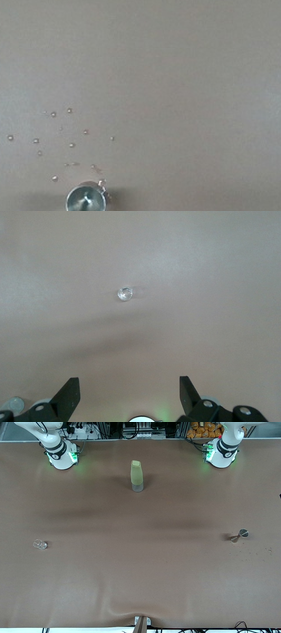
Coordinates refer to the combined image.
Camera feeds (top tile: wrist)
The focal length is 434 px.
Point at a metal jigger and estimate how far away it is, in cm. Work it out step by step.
Pixel: (86, 203)
Endpoints: (66, 203), (106, 203)
Size in the image = 106 - 66 = 40 px
True size ≈ 4.9 cm
Distance = focal length · true size / size in the image = 434 · 4.9 / 40 = 53.2 cm
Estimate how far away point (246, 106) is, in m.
0.651
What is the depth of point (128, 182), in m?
0.646
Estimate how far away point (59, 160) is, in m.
0.641
